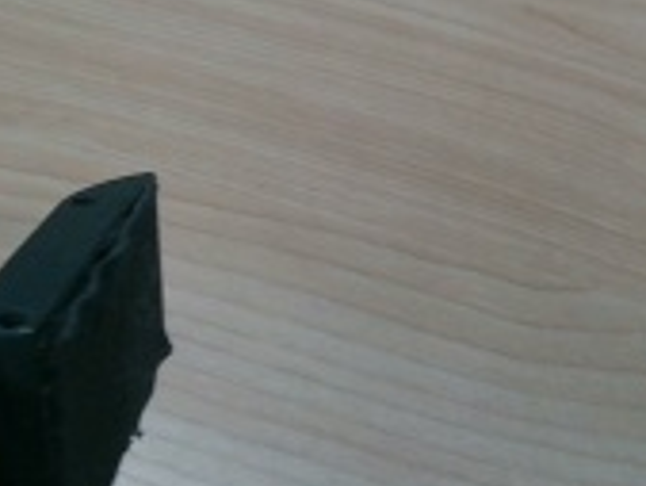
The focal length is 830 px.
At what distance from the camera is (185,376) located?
7.05 inches

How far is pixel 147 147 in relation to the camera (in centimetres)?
21.9

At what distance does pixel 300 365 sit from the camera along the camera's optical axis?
179mm

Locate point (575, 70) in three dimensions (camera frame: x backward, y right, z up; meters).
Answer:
(-0.228, 0.071, 0.048)

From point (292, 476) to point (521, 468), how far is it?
1.75 inches

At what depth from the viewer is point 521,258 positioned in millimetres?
192

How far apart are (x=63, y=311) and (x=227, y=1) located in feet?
0.650

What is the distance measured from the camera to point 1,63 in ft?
0.792

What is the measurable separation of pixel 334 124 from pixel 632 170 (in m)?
0.077

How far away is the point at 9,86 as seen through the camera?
235 mm

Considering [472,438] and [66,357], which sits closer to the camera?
[66,357]

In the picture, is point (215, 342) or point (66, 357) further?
point (215, 342)

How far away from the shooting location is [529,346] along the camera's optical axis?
0.179 m

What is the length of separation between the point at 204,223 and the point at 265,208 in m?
0.015

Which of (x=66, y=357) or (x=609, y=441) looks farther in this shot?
(x=609, y=441)

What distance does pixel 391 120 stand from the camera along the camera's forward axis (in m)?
0.220

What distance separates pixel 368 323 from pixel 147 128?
8.4cm

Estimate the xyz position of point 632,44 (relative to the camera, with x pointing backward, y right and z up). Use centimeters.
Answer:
(-23.4, 8.9, 5.7)

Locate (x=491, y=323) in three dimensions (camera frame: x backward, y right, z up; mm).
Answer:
(-183, 37, -17)

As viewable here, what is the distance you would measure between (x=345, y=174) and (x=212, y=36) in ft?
0.222

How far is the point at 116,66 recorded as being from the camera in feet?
0.782
